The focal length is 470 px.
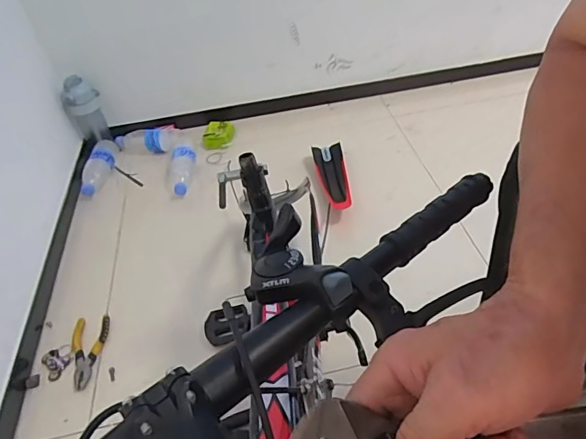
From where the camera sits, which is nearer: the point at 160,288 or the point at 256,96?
the point at 160,288

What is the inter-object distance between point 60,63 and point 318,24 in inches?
38.44

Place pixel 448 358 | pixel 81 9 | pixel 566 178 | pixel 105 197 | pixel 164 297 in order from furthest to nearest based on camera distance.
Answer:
1. pixel 81 9
2. pixel 105 197
3. pixel 164 297
4. pixel 566 178
5. pixel 448 358

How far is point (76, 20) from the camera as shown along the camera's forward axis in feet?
4.977

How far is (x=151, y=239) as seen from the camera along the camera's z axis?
1154mm

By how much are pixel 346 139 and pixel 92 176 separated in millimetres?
702

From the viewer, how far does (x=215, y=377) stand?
27.4cm

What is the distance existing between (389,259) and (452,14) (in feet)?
4.354

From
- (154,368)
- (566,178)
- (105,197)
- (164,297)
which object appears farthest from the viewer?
(105,197)

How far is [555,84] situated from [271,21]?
120.8cm

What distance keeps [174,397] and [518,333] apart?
0.178 m

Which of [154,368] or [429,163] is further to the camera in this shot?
[429,163]

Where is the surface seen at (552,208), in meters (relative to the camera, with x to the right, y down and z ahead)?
(0.150, -0.006, 0.265)

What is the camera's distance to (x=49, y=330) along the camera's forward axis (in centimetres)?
99.3

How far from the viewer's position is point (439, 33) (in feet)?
4.751

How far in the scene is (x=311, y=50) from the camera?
4.715 feet

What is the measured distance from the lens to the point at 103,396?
85.6 cm

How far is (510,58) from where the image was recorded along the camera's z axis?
146.7 cm

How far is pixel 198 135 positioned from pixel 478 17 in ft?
3.050

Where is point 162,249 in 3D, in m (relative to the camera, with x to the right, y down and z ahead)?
(-0.302, 0.070, 1.134)

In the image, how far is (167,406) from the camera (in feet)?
0.835

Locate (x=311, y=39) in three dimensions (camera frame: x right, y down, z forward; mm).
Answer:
(58, -543, 1425)

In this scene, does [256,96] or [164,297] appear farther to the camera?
[256,96]
